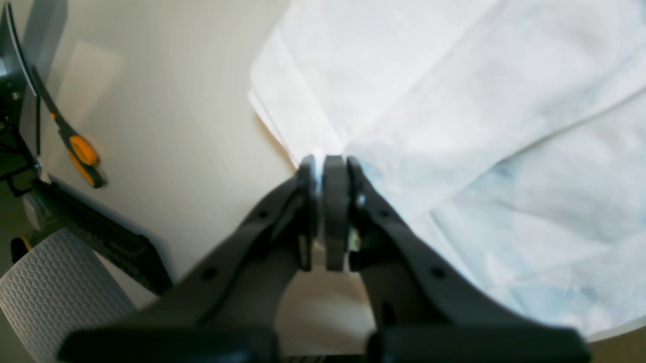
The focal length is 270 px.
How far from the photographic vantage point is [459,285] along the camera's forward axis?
0.060 metres

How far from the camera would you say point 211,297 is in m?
0.055

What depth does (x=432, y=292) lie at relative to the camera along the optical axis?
0.057 meters

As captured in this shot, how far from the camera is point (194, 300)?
5.5cm

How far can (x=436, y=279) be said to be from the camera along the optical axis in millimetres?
61

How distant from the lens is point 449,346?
0.038m

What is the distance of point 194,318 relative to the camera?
50 mm
